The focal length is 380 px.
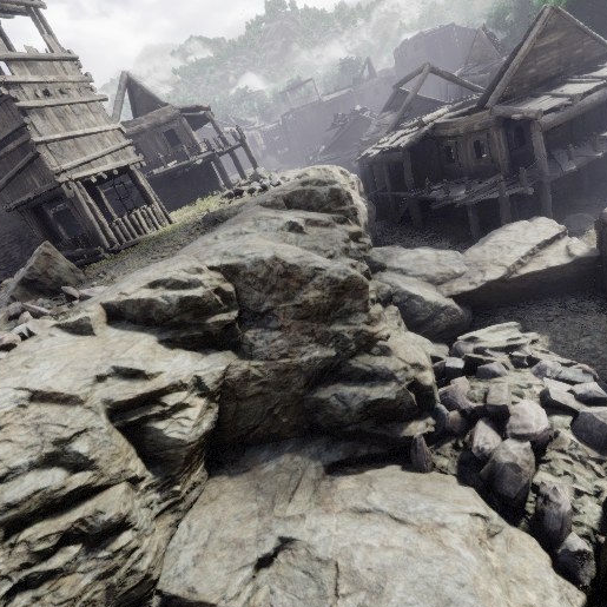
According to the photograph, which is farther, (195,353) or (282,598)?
(195,353)

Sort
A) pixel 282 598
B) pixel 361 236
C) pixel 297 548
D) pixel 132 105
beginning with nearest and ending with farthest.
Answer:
pixel 282 598 < pixel 297 548 < pixel 361 236 < pixel 132 105

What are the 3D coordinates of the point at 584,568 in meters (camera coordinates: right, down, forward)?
(4.95, 4.68, 6.19)

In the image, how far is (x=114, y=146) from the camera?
15.1m

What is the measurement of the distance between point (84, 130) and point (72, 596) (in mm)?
14436

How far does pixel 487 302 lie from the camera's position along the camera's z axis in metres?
13.8

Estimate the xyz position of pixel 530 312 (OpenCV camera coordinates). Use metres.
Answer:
(8.04, 0.35, 12.91)

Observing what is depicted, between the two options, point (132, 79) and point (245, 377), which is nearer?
point (245, 377)

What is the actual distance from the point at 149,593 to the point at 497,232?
1601 centimetres

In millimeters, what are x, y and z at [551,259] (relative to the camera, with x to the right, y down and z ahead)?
(8588, -1490, 12732)

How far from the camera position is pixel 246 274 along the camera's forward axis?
28.7 ft

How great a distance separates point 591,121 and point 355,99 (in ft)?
145

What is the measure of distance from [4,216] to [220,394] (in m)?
19.7

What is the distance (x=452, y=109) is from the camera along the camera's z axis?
1080 inches

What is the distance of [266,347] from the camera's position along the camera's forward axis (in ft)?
27.6

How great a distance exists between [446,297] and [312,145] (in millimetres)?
55936

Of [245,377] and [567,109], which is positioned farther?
[567,109]

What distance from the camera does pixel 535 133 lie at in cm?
1627

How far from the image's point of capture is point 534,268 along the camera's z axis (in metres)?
12.8

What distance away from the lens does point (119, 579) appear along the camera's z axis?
5.70m

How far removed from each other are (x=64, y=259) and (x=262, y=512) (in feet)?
31.7

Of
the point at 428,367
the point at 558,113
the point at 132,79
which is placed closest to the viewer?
the point at 428,367

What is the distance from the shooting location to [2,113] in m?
13.0
